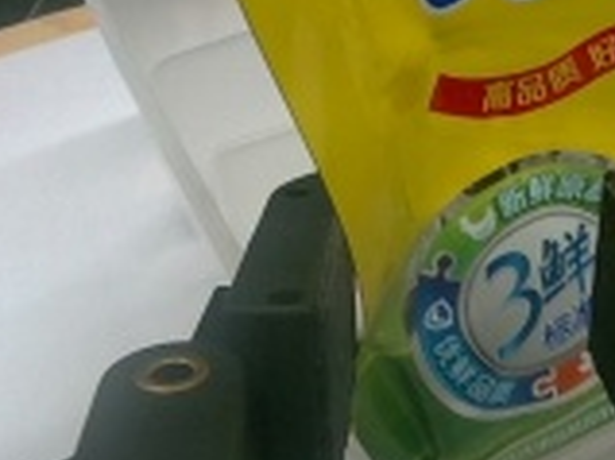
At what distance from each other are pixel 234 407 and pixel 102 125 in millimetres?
277

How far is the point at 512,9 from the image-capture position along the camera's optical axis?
99 mm

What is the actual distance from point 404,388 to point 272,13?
0.209 feet

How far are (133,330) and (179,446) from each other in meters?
0.187

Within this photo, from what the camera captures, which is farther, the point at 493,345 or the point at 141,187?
the point at 141,187

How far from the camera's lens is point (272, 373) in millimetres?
82

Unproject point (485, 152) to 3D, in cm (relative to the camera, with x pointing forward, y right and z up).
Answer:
(10.9, 2.4, 1.0)

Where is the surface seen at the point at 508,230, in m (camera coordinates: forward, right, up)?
(0.110, 0.027, 0.000)

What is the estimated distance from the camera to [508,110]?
0.350ft

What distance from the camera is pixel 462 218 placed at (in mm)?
112

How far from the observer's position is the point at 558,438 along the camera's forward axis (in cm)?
13.6

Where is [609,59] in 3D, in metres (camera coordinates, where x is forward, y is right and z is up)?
(0.105, 0.039, 0.022)

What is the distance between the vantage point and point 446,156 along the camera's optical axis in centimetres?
9.9

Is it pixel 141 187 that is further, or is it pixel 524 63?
pixel 141 187

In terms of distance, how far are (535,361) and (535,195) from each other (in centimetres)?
3.2

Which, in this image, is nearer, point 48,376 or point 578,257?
point 578,257

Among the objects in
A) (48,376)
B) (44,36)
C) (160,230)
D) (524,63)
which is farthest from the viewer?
(44,36)

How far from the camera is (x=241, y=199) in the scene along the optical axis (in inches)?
10.56

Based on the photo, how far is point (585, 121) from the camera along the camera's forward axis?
104 millimetres

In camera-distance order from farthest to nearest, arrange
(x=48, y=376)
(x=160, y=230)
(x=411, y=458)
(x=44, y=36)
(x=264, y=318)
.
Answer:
(x=44, y=36)
(x=160, y=230)
(x=48, y=376)
(x=411, y=458)
(x=264, y=318)

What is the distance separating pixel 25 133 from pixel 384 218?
269 millimetres

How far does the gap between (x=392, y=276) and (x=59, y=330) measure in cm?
17.4

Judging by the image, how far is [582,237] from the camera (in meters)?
0.106
